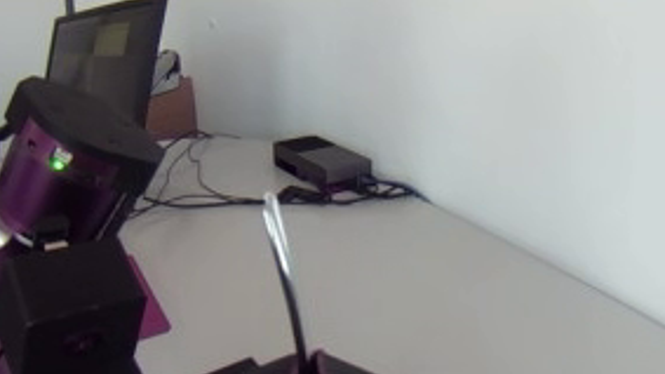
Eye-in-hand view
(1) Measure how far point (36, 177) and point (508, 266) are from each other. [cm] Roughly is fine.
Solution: 74 cm
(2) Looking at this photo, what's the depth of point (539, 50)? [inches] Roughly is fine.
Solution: 30 in
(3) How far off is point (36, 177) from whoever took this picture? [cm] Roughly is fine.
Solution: 20 cm
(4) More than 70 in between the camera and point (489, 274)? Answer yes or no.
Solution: no
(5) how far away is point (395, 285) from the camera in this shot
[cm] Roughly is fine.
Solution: 76 cm
